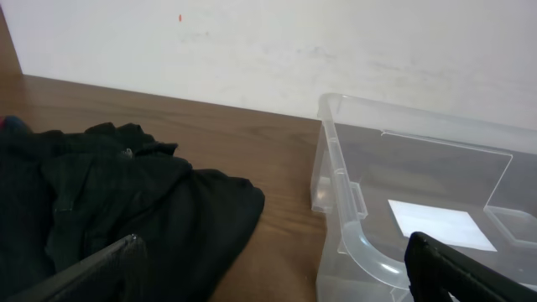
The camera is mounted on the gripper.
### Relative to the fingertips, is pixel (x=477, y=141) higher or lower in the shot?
Higher

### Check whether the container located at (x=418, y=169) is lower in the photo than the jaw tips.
No

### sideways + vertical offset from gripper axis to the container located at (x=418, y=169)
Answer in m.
Right 0.219 m / down 0.128 m

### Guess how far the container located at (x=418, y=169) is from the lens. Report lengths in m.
0.402 m

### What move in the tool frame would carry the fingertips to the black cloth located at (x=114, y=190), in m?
Left 0.142 m / down 0.068 m / forward 0.135 m

